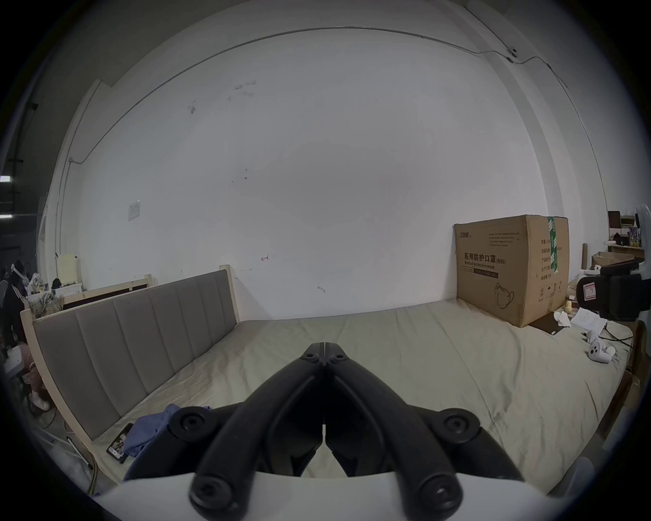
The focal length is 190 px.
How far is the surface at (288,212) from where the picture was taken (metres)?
The depth is 1.131 metres.

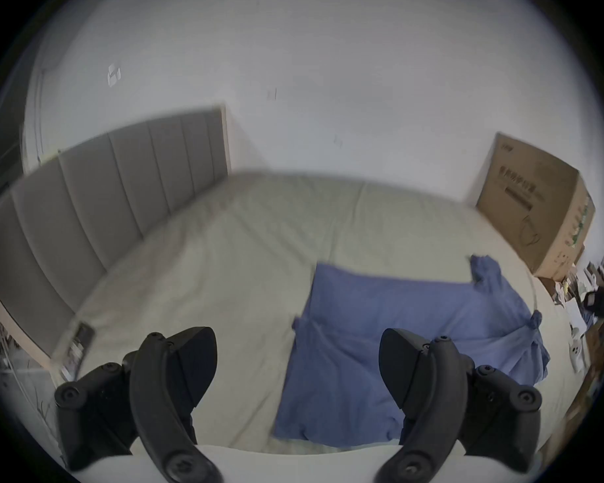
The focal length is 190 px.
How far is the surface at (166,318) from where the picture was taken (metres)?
The depth is 0.262 metres.

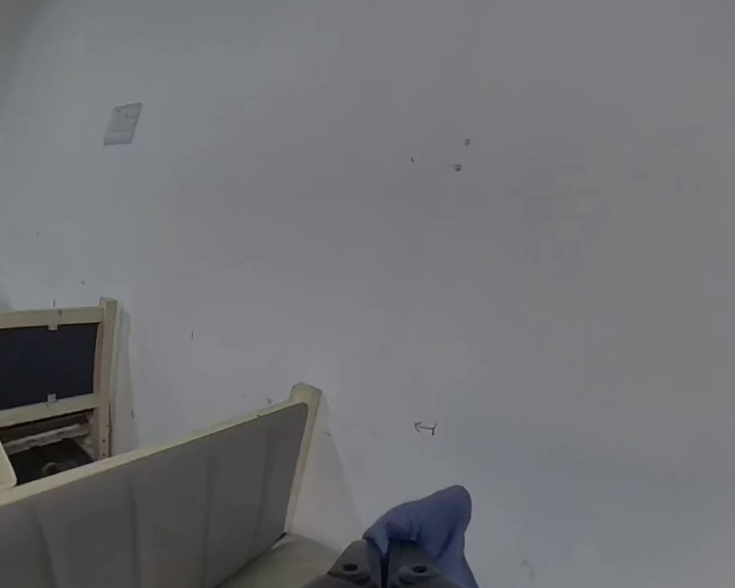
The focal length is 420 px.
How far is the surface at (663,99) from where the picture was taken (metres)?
The depth is 0.658 metres.

